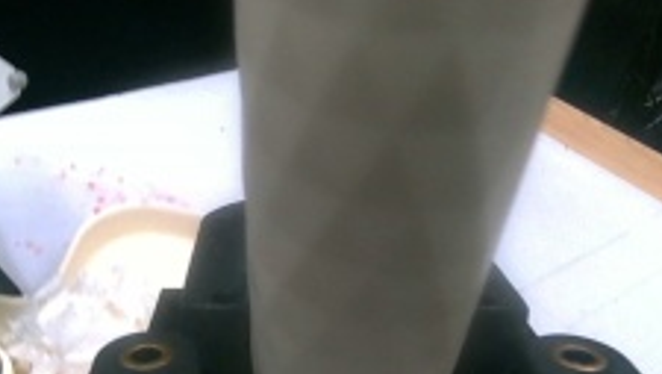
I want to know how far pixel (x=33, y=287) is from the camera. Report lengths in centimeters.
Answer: 28.4 centimeters from the camera.
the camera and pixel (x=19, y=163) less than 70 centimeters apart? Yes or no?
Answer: Yes
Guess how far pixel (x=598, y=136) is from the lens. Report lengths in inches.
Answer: Maybe 20.8 inches.
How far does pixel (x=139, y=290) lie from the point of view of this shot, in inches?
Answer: Somewhere near 10.4 inches.
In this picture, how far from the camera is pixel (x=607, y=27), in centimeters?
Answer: 151.0 centimeters, roughly.
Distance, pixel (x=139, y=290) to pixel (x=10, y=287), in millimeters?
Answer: 53 millimeters
